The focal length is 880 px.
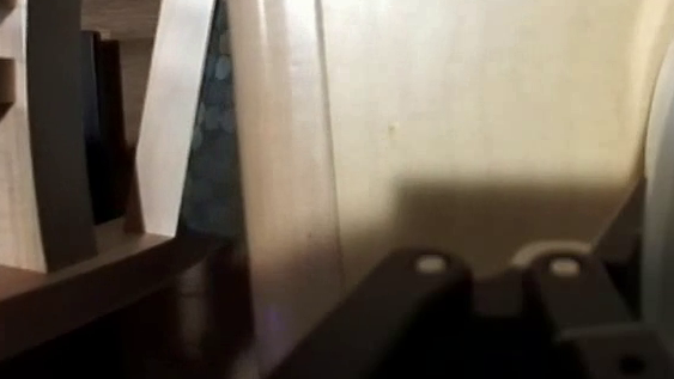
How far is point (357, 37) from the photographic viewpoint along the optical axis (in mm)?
224

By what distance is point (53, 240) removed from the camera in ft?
1.61

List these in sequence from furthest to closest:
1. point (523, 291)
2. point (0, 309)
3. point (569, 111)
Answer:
1. point (0, 309)
2. point (569, 111)
3. point (523, 291)

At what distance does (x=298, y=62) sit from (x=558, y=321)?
131 millimetres

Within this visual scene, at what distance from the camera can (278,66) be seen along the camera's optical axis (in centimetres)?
22.9

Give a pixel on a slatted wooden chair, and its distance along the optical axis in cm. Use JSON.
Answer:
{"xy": [50, 60], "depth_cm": 49.5}

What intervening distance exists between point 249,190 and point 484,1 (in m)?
0.08

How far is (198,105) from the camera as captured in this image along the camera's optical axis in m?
0.57

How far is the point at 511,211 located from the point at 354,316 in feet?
0.38

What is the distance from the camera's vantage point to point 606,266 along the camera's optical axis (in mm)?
130

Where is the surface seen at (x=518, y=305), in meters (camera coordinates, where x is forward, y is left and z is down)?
(0.120, -0.025, 0.016)

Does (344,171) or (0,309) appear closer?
(344,171)

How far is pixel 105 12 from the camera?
1149 millimetres

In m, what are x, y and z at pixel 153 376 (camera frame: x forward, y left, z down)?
(1.099, 0.205, 0.215)

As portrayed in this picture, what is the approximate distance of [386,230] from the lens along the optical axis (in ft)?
0.75

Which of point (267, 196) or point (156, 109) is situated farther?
point (156, 109)

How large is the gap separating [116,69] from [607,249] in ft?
3.50

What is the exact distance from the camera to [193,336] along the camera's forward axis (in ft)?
3.57
